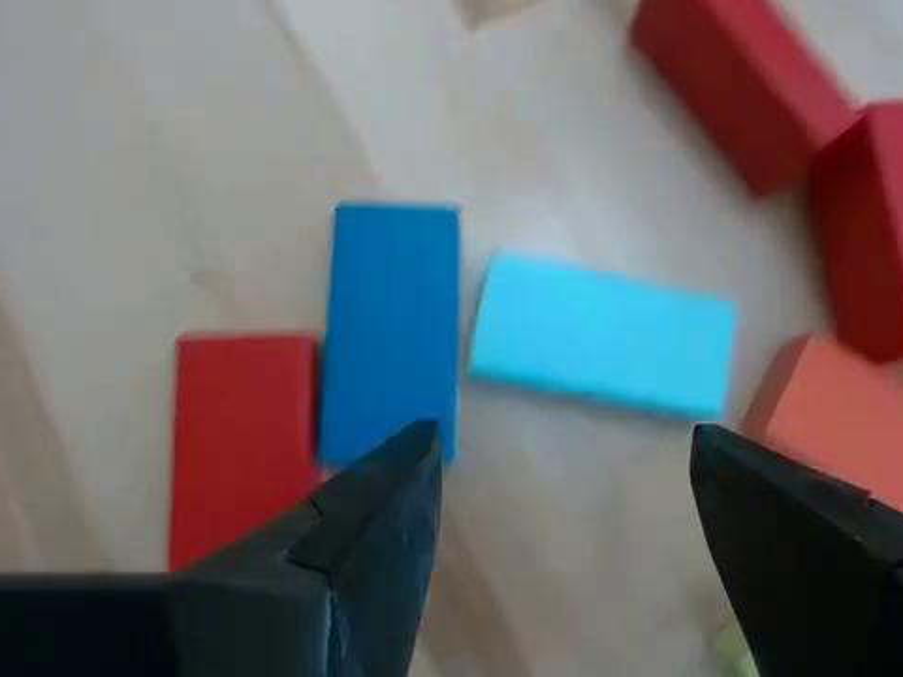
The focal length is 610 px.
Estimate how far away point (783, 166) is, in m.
0.150
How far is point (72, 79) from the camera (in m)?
0.157
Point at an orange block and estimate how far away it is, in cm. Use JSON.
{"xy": [883, 442], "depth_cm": 14.2}
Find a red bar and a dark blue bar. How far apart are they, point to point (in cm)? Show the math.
Red bar: pixel (243, 442), depth ≈ 13.1 cm
Dark blue bar: pixel (390, 330), depth ≈ 13.8 cm
Difference across the image ≈ 3.9 cm
Depth difference = 13.8 − 13.1 = 0.7 cm
Total distance = √(difference across the image² + depth difference²) = √(3.9² + 0.7²) = 4.0 cm
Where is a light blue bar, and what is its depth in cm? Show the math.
Location: (604, 337)
Edge pixels: (476, 312), (733, 361)
Apparent size = √((733 − 476)² + (361 − 312)²) = 262 px
Physical size ≈ 6.1 cm
Distance from the camera = focal length × physical size / apparent size = 610 × 6.1 / 262 = 14.2 cm
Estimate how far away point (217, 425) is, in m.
0.131
